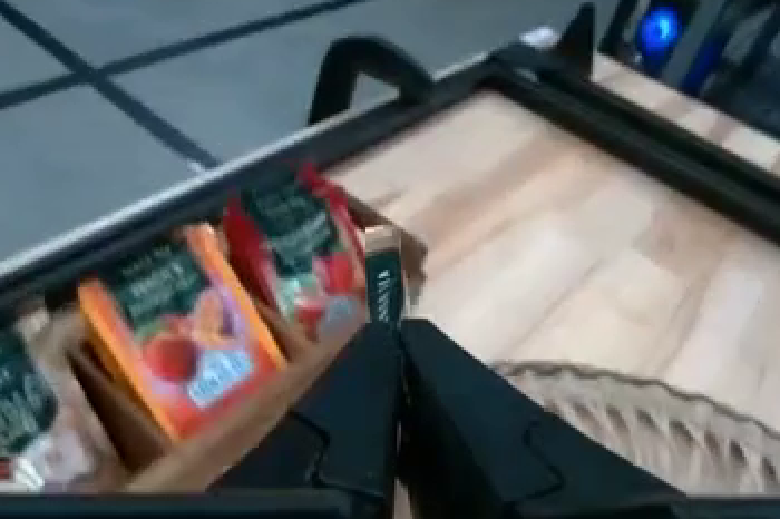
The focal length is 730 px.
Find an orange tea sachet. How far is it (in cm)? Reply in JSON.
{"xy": [183, 344], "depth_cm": 29.3}
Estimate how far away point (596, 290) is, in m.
0.46
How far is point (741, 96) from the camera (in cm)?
232.9
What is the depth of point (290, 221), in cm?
35.1
